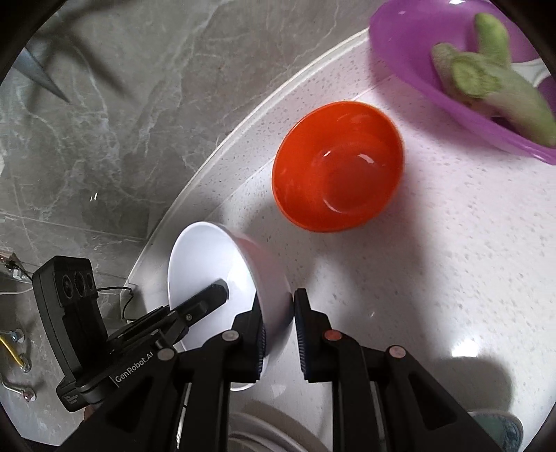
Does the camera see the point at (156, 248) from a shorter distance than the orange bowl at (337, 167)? No.
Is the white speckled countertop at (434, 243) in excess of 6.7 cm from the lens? Yes.
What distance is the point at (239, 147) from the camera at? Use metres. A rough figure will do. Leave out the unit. 0.22
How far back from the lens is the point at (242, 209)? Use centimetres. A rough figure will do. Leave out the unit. 26
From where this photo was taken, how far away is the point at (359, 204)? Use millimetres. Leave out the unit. 165
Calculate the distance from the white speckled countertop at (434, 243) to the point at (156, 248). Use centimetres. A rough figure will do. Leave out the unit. 42
